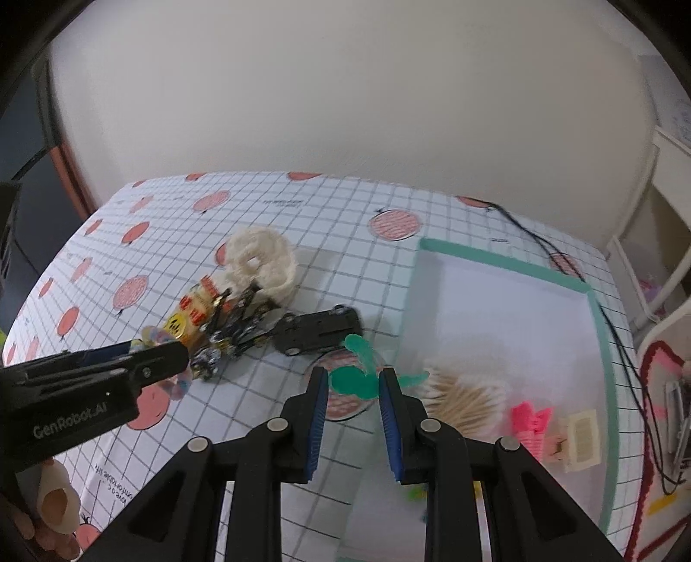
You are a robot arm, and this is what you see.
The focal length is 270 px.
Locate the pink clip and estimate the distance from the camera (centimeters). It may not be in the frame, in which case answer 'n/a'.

column 529, row 426, 14.8 centimeters

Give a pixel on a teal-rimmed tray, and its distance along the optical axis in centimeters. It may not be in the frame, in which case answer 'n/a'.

column 497, row 260, 25.4 centimeters

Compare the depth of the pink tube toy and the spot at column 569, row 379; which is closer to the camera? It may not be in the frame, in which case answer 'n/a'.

n/a

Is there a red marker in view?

No.

